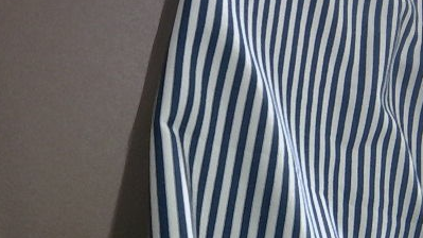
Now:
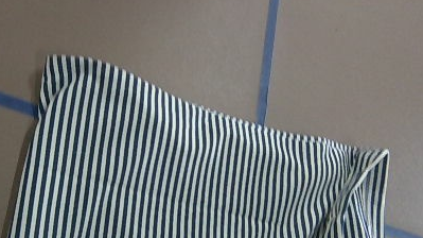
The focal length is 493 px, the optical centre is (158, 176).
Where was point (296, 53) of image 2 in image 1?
out of view
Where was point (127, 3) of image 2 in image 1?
out of view
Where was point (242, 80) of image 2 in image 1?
out of view
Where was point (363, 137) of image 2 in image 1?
out of view
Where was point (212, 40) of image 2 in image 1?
out of view
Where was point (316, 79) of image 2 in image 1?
out of view
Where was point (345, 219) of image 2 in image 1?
out of view
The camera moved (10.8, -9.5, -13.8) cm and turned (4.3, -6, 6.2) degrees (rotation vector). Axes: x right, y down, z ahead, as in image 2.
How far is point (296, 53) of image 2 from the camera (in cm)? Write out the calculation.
In image 1: out of view, so can't triangulate
Depth ≈ 46.8 cm
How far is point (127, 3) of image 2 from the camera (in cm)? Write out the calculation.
In image 1: out of view, so can't triangulate
Depth ≈ 41.4 cm
